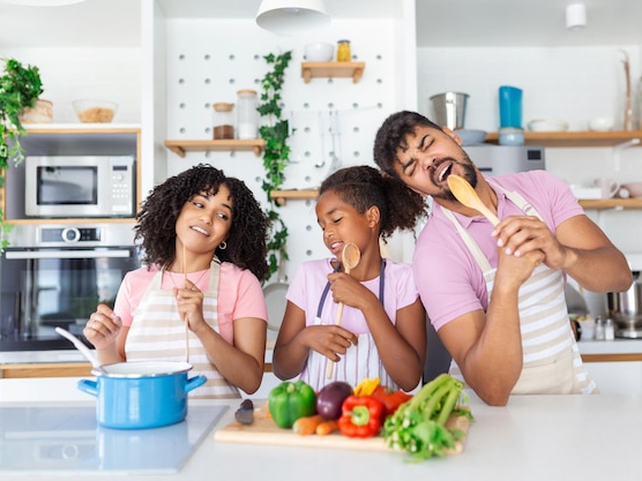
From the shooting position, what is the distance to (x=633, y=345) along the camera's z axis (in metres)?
2.79

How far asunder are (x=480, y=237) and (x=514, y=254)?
1.30 ft

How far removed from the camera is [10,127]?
2.89 metres

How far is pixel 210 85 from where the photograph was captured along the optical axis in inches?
132

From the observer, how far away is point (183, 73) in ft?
11.0

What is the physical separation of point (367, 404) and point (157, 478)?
0.33m

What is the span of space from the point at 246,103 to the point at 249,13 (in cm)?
47

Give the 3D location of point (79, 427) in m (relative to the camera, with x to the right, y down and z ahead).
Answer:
(-0.41, 0.32, 1.13)

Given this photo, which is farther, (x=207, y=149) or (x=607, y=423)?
(x=207, y=149)

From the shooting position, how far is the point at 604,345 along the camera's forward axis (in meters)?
2.77

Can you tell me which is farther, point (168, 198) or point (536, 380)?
point (168, 198)

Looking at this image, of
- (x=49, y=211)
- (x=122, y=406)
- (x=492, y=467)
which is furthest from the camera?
(x=49, y=211)

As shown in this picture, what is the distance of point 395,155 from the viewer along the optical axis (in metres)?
1.55

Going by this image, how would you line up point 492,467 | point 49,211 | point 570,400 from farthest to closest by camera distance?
point 49,211 > point 570,400 > point 492,467

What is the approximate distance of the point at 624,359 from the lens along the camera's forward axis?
2776 mm

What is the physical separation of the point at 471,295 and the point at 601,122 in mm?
2304

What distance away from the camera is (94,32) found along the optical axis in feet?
10.8

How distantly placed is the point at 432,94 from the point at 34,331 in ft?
7.55

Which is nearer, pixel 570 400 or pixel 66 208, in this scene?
pixel 570 400

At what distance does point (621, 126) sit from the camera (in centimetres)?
356

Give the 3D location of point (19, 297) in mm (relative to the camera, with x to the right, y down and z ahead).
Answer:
(-1278, 240, 2833)

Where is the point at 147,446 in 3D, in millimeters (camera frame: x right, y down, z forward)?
(-257, 306, 985)

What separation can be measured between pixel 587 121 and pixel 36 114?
2.79 meters
